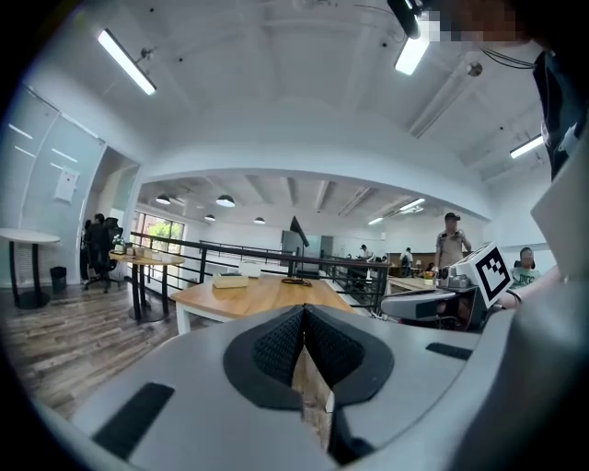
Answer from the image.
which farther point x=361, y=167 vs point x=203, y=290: point x=361, y=167
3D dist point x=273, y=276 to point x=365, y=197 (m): 5.10
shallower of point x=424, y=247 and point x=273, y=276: point x=273, y=276
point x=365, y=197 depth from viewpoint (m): 5.14
